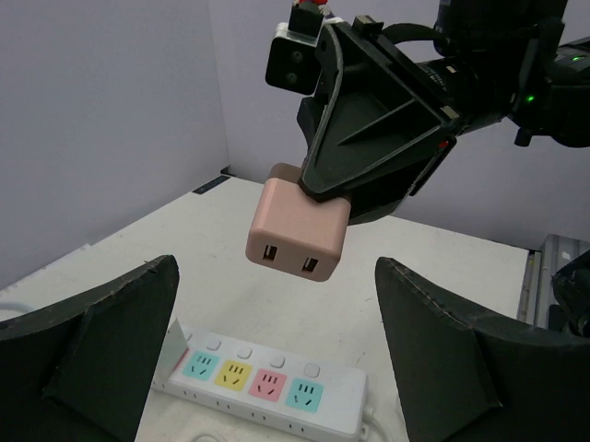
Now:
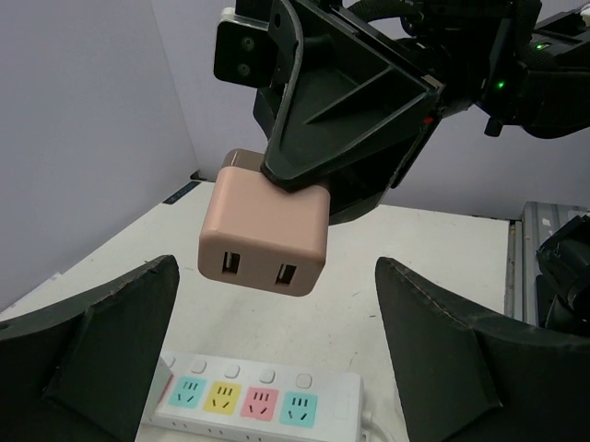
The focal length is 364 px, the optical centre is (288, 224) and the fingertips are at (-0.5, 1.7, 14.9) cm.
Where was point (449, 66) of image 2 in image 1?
[475, 87]
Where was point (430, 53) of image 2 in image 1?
[456, 78]
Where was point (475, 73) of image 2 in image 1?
[501, 90]
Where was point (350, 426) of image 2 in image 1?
[352, 417]
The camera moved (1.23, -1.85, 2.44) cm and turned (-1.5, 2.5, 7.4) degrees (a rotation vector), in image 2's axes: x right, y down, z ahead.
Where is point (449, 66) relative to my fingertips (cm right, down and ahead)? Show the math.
In image 1: (475, 87)
Lens distortion: too large to triangulate
Depth by eye ~ 21.5 cm
Right of the camera ~ 9.7 cm
Down from the camera ~ -9.5 cm
Offset = (right, down, depth) - fingertips = (9.7, -9.5, 21.5) - (-0.5, 1.7, 14.9) = (10.2, -11.2, 6.6) cm
Between the fingers? no
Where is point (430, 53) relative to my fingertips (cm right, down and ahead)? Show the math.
In image 1: (456, 78)
Lens distortion: too large to triangulate
Depth by eye ~ 20.8 cm
Right of the camera ~ 8.3 cm
Down from the camera ~ -9.9 cm
Offset = (right, down, depth) - fingertips = (8.3, -9.9, 20.8) - (-0.5, 1.7, 14.9) = (8.8, -11.6, 5.9) cm
Between the fingers? no
